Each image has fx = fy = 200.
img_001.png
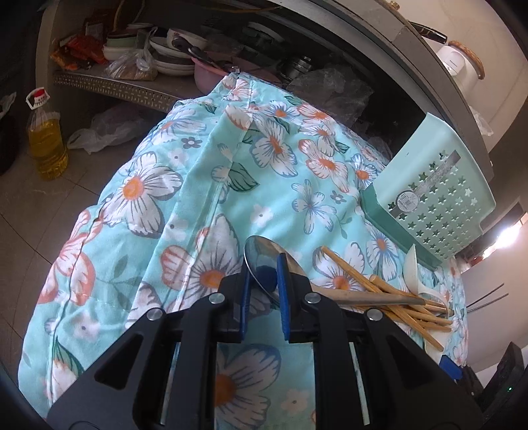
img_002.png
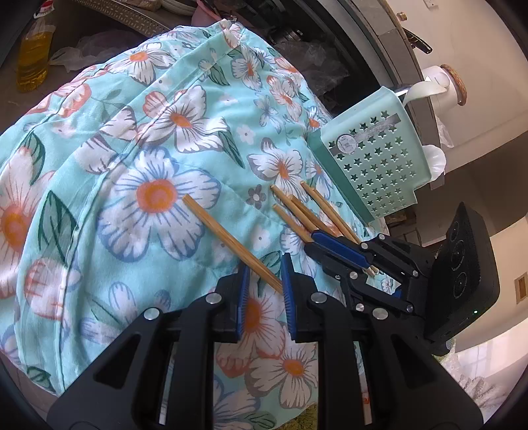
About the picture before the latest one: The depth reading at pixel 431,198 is 6 inches.
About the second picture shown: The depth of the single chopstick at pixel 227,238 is 4 inches.
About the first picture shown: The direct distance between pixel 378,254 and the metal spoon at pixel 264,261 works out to 5 inches.
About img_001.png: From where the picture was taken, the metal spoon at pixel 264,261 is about 4 inches away.
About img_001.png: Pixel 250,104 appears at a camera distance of 10 inches.
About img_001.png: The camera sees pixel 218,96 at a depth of 10 inches.
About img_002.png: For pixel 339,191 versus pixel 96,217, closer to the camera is pixel 96,217.
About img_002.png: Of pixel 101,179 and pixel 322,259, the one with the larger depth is pixel 322,259.
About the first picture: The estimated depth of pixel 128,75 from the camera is 15 inches.
